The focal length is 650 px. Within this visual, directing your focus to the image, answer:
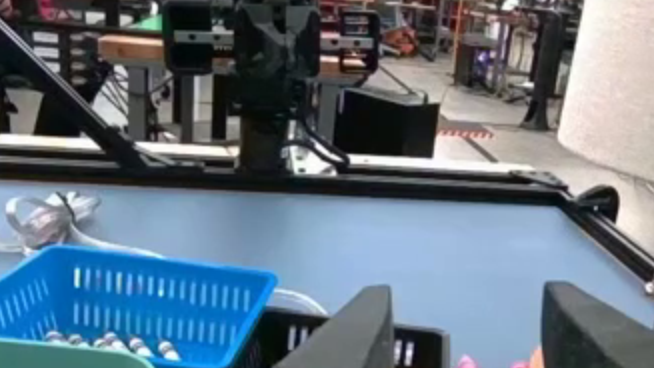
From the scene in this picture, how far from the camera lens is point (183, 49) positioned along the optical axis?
0.574 meters

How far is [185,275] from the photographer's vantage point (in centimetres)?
43.5

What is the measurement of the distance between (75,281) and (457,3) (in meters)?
4.194

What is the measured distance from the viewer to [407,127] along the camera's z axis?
3.262 meters

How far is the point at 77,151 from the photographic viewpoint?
2.759 ft

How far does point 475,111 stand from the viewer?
4157 mm

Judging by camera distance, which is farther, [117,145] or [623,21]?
[117,145]

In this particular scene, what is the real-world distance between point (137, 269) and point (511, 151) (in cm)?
311.3

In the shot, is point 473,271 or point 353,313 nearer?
point 353,313

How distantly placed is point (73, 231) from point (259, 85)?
246 mm

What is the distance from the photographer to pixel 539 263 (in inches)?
24.23

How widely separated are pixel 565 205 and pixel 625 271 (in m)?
0.194

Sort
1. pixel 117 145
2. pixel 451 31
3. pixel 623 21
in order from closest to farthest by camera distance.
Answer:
pixel 623 21
pixel 117 145
pixel 451 31

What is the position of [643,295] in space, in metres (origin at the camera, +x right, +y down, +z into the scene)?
(0.287, 0.100, 0.560)

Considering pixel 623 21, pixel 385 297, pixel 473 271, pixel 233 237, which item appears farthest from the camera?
pixel 233 237

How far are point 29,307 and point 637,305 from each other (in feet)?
1.524

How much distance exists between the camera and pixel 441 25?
14.345ft

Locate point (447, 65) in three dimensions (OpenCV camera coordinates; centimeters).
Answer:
(85.2, -83.3, 457.1)

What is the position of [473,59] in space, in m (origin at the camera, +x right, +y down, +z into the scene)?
(0.999, -0.846, 4.398)

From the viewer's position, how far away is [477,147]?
3387 mm

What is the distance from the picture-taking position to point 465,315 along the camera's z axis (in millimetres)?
503

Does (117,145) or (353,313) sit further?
(117,145)

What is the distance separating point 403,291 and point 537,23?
4.145 metres
